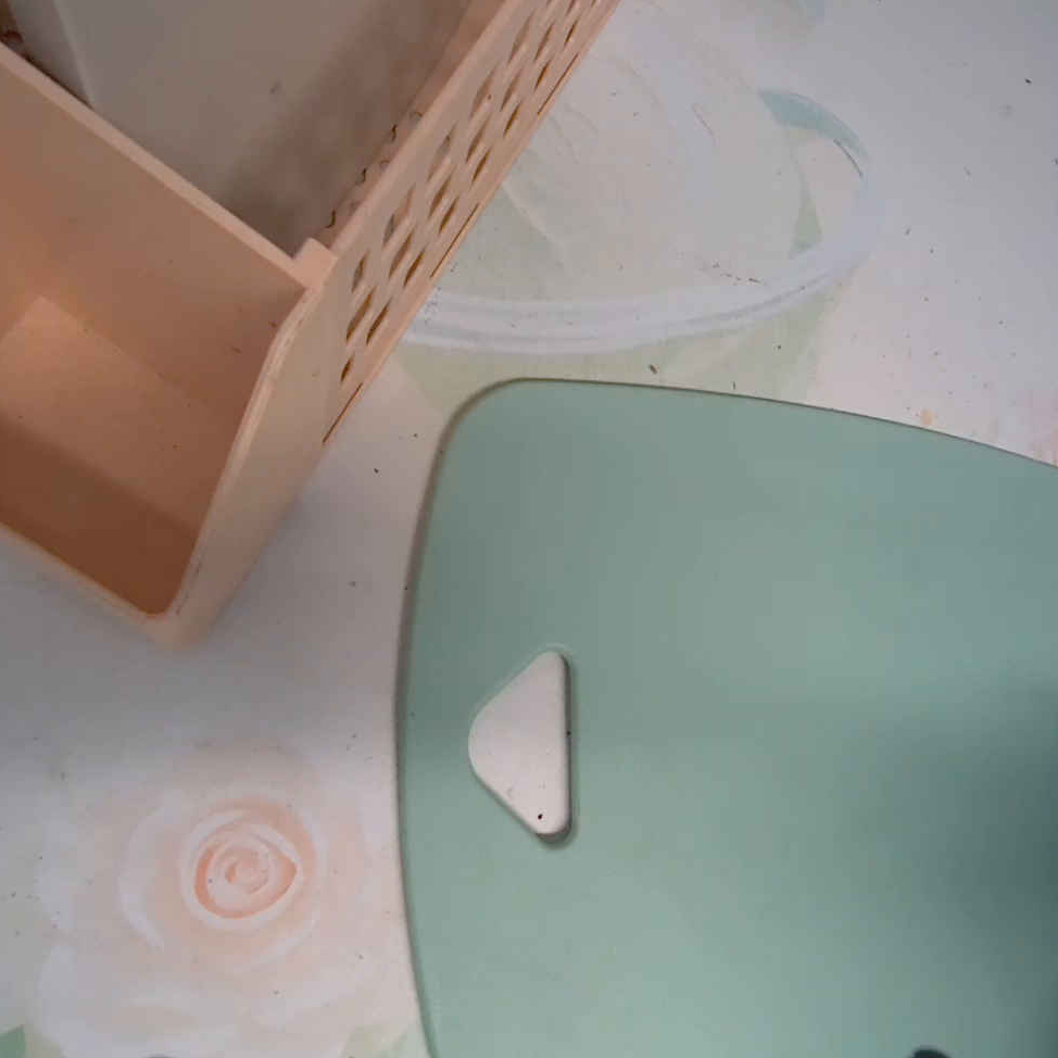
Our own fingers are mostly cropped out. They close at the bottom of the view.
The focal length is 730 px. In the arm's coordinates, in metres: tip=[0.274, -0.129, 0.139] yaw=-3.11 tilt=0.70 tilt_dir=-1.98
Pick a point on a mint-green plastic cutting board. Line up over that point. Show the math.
Mint-green plastic cutting board: at (814, 894)
Where the gripper would land: (397, 881)
Gap right in the picture ≈ 0.147 m
Gap up in the picture ≈ -0.013 m
Picture right, in the arm's axes = (cos(yaw), sin(yaw)) = (cos(-3.11), sin(-3.11)) = (-1.000, -0.032)
Picture up, in the arm's axes = (-sin(yaw), cos(yaw)) = (0.032, -1.000)
Move = gap right × picture right + gap up × picture up = 0.147 × (-1.000, -0.032) + (-0.013) × (0.032, -1.000) = (-0.147, 0.008) m
New position = tip + move = (0.274, -0.129) + (-0.147, 0.008) = (0.127, -0.121) m
Distance to move = √((-0.147)² + 0.008²) = 0.147 m
Lined up before the move (within 0.02 m)? 0.147 ≥ 0.02, so no
